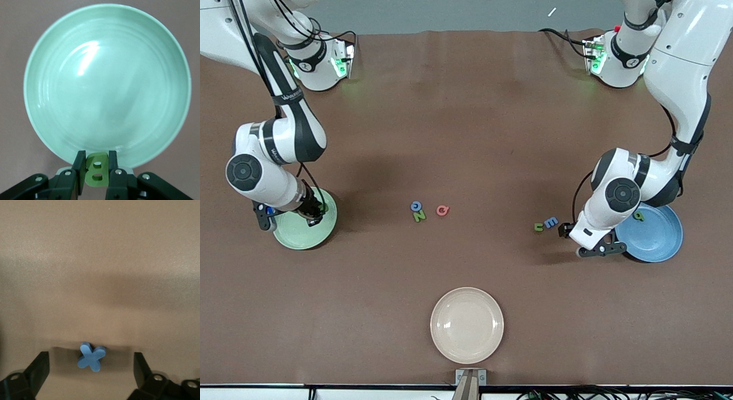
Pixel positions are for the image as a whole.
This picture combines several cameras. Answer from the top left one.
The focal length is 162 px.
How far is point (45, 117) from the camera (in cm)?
19.9
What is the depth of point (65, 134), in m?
0.210
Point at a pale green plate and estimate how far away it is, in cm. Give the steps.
Location: (106, 83)
Edge pixels: (23, 79), (190, 90)
Span in the image = √((190 - 23)² + (90 - 79)²) = 167 px
Real span ≈ 19.6 cm
Depth = focal length × real span / span in the image = 162 × 19.6 / 167 = 19.0 cm
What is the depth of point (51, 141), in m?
0.195
